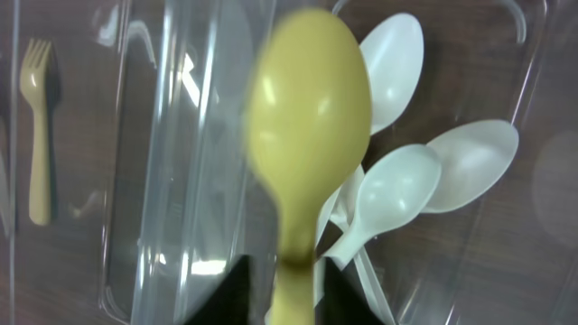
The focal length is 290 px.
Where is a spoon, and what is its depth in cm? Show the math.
Position in the image: (392, 45)
Endpoints: (388, 18), (401, 113)
Size in pixels = √((401 − 388)² + (113 − 18)²) = 96 px
True size ≈ 4.8 cm
Distance = focal length × true size ÷ size in pixels = 290 × 4.8 ÷ 96 = 14.5 cm
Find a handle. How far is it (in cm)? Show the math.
Position in the image: (39, 203)
Endpoints: (40, 109), (40, 225)
Size in pixels = 225 − 109 = 116 px
True size ≈ 10.4 cm
Distance = focal length × true size ÷ size in pixels = 290 × 10.4 ÷ 116 = 26.0 cm
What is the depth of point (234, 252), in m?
0.211
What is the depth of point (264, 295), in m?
0.209
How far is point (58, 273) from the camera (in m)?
0.266
